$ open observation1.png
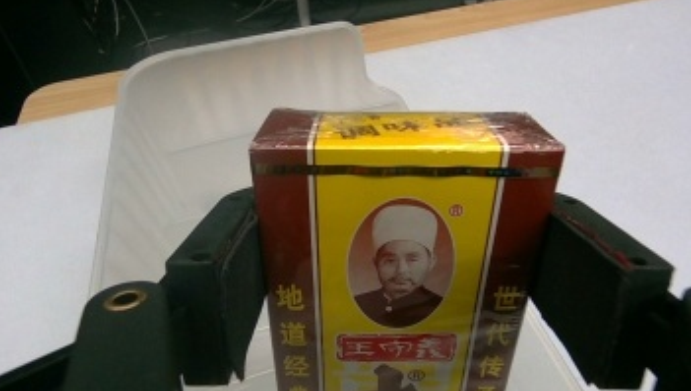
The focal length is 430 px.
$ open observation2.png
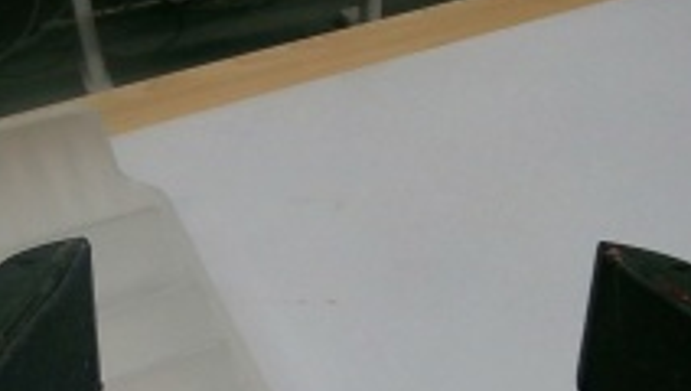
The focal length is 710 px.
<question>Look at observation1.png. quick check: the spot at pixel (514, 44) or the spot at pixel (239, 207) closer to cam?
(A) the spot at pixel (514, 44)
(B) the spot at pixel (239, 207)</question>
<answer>B</answer>
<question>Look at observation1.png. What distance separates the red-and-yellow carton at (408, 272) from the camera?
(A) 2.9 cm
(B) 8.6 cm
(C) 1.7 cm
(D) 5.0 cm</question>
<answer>B</answer>
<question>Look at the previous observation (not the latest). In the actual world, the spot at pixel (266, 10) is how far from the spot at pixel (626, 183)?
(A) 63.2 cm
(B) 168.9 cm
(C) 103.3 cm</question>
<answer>B</answer>
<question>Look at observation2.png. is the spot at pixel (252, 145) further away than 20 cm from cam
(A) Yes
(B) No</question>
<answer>A</answer>
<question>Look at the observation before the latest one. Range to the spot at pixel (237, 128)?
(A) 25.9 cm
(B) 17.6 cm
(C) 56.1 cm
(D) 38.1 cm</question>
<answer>A</answer>
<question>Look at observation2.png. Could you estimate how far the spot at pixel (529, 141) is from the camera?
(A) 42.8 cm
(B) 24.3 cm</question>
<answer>A</answer>
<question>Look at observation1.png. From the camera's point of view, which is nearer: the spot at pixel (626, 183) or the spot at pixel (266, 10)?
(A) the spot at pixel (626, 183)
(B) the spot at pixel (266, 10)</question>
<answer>A</answer>
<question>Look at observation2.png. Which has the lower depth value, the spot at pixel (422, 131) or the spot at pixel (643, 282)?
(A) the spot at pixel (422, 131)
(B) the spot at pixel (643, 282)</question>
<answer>B</answer>
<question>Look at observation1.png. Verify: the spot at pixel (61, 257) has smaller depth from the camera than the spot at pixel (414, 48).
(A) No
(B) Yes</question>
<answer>B</answer>
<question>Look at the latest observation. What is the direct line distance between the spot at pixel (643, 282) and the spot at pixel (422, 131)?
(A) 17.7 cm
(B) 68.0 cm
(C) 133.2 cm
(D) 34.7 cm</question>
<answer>D</answer>
